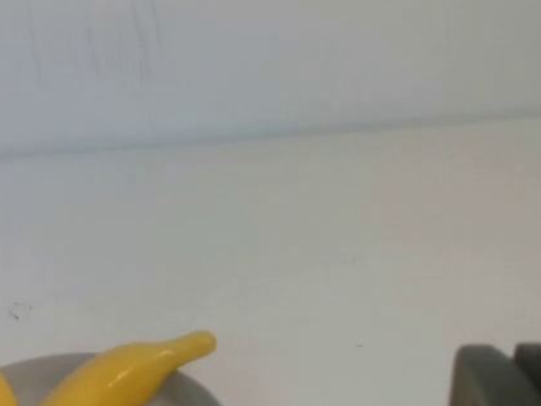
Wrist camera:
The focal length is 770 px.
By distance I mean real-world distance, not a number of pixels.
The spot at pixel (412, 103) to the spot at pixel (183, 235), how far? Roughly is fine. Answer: About 30 centimetres, straight-line.
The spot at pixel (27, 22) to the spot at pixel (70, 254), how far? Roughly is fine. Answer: About 24 centimetres, straight-line.
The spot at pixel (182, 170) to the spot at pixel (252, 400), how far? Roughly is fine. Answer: About 33 centimetres, straight-line.
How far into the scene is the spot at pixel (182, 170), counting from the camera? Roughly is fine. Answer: Depth: 69 centimetres.
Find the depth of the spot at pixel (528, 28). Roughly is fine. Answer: The camera is 75 centimetres from the spot at pixel (528, 28).
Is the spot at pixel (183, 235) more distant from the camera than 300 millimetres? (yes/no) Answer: Yes.
